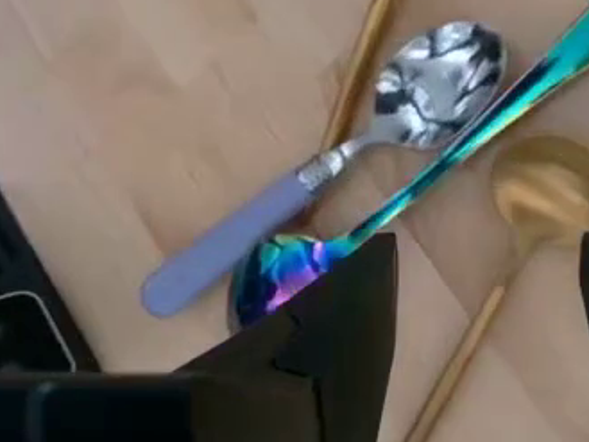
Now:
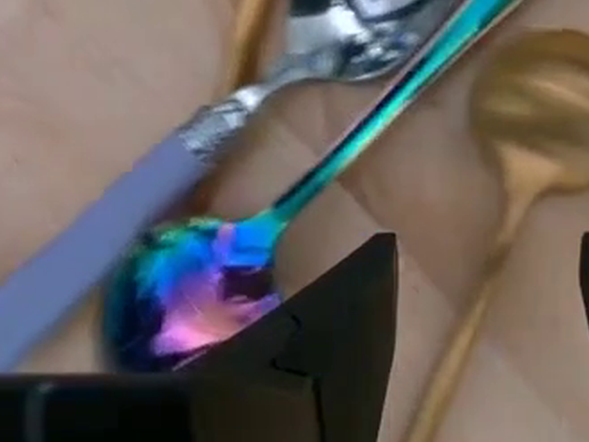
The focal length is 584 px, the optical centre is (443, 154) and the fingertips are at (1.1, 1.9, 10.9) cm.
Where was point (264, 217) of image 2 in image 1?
[347, 237]
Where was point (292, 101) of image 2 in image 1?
[374, 157]
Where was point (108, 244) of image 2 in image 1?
[243, 240]
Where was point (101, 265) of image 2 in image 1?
[237, 253]
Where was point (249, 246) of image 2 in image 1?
[334, 255]
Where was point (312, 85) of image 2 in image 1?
[389, 147]
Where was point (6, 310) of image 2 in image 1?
[180, 274]
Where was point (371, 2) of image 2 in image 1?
[431, 95]
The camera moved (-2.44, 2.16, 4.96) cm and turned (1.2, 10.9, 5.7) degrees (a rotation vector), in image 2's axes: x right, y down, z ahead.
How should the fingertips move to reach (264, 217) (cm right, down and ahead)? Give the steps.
Match in image 1: (347, 237)
Lens distortion: small
Without the rotation = (347, 237) rotated by (-1.2, -10.9, -5.7) degrees = (237, 269)
Parallax in y = 269 - 217 = 52 px
Pixels from centre = 269 - 154 = 115 px
Depth = (focal length * move down - pixels from centre * move ahead) / parallax = (584 * 2.16 - 115 * 4.96) / 52 = (1261.44 - 570.4) / 52 = 691.04 / 52 = 13.3 cm
Right of the camera = (x - centre x) * depth / focal length = (264 - 443) * 13.3 / 584 = -4.1 cm
Down from the camera = (y - centre y) * depth / focal length = (217 - 154) * 13.3 / 584 = 1.4 cm
Offset = (right, down, depth) - fingertips = (-4.1, 1.4, 13.3) - (1.1, 1.9, 10.9) = (-5.2, -0.5, 2.4) cm
Between the fingers? no
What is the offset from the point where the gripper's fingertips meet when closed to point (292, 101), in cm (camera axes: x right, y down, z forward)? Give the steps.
Match in image 1: (374, 157)
Lens distortion: small
Without the rotation = (374, 157) rotated by (-1.2, -10.9, -5.7) degrees = (259, 182)
Parallax in y = 182 - 101 = 81 px
Pixels from centre = 182 - 154 = 28 px
Depth = (focal length * move down - pixels from centre * move ahead) / parallax = (584 * 2.16 - 28 * 4.96) / 81 = (1261.44 - 138.88) / 81 = 1122.56 / 81 = 13.9 cm
Right of the camera = (x - centre x) * depth / focal length = (292 - 443) * 13.9 / 584 = -3.6 cm
Down from the camera = (y - centre y) * depth / focal length = (101 - 154) * 13.9 / 584 = -1.3 cm
Offset = (right, down, depth) - fingertips = (-3.6, -1.3, 13.9) - (1.1, 1.9, 10.9) = (-4.7, -3.2, 3.0) cm
Between the fingers? no
